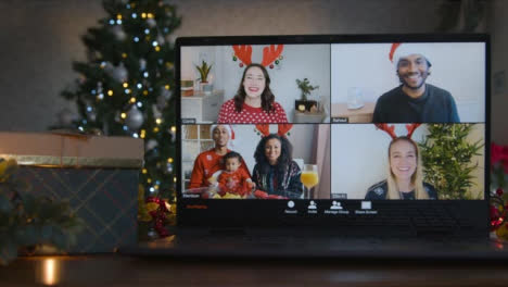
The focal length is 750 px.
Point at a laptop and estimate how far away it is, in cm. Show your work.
Position in the image: (332, 148)
Edges: (179, 151), (489, 141)
Apparent size = √((489 − 179)² + (151 − 141)²) = 310 px
Physical size ≈ 35.5 cm
Depth = focal length × physical size ÷ apparent size = 750 × 35.5 ÷ 310 = 85.9 cm
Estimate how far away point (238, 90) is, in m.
0.88
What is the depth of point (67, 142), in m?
0.76
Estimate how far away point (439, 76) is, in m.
0.86
